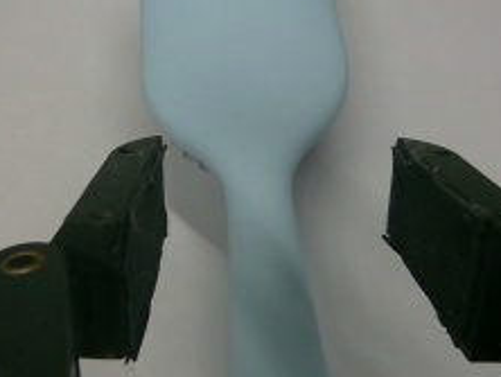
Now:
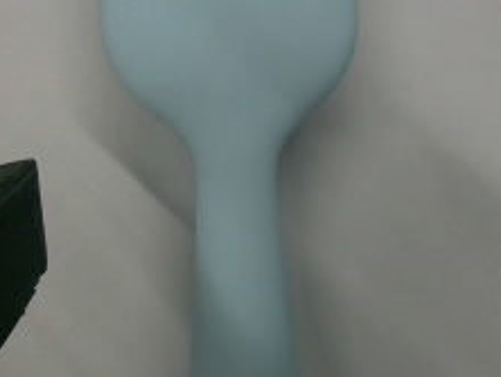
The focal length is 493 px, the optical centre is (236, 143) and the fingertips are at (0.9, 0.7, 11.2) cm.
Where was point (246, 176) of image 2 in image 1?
[267, 190]
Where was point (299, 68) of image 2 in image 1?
[303, 102]
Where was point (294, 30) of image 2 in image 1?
[296, 73]
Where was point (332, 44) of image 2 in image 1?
[329, 85]
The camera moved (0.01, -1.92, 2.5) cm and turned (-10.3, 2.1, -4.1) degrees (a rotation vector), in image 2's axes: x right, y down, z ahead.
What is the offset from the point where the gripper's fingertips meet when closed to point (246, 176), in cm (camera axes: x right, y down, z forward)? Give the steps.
Same point in image 1: (267, 190)
Lens distortion: small
With the camera's turn undone = (267, 190) rotated by (10.3, -2.1, 4.1) degrees = (249, 103)
Shift in y = 103 - 176 = -73 px
Pixels from centre = 103 - 143 = -40 px
Depth = (focal length * move down - pixels from centre * move ahead) / shift = (493 * (-1.92) - (-40) * 2.5) / (-73) = (-946.56 - (-100)) / (-73) = -846.56 / (-73) = 11.6 cm
Right of the camera = (x - centre x) * depth / focal length = (246 - 236) * 11.6 / 493 = 0.2 cm
Down from the camera = (y - centre y) * depth / focal length = (176 - 143) * 11.6 / 493 = 0.8 cm
From the fingertips = (right, down, depth) - fingertips = (0.2, 0.8, 11.6) - (0.9, 0.7, 11.2) = (-0.7, 0.1, 0.4) cm
Between the fingers? yes
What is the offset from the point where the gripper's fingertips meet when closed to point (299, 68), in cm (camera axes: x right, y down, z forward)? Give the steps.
Same point in image 1: (303, 102)
Lens distortion: small
With the camera's turn undone = (303, 102) rotated by (10.3, -2.1, 4.1) degrees = (292, 15)
Shift in y = 15 - 68 = -53 px
Pixels from centre = 15 - 143 = -128 px
Depth = (focal length * move down - pixels from centre * move ahead) / shift = (493 * (-1.92) - (-128) * 2.5) / (-53) = (-946.56 - (-320)) / (-53) = -626.56 / (-53) = 11.8 cm
Right of the camera = (x - centre x) * depth / focal length = (299 - 236) * 11.8 / 493 = 1.5 cm
Down from the camera = (y - centre y) * depth / focal length = (68 - 143) * 11.8 / 493 = -1.8 cm
From the fingertips = (right, down, depth) - fingertips = (1.5, -1.8, 11.8) - (0.9, 0.7, 11.2) = (0.6, -2.5, 0.6) cm
Between the fingers? no
